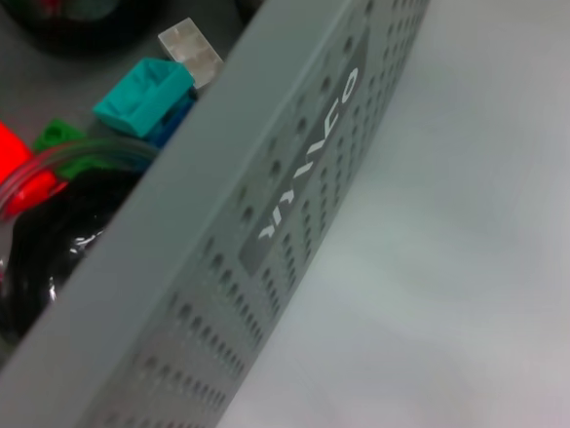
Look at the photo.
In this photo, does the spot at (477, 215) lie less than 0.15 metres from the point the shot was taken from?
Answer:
no
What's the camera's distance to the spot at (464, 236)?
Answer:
Somewhere near 22.8 centimetres.
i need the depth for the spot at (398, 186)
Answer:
It's roughly 23.7 centimetres from the lens.
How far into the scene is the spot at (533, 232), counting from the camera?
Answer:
The depth is 22.7 centimetres.
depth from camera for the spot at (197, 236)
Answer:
Approximately 6.7 centimetres.
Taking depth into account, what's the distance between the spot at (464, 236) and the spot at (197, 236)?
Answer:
~18.0 centimetres
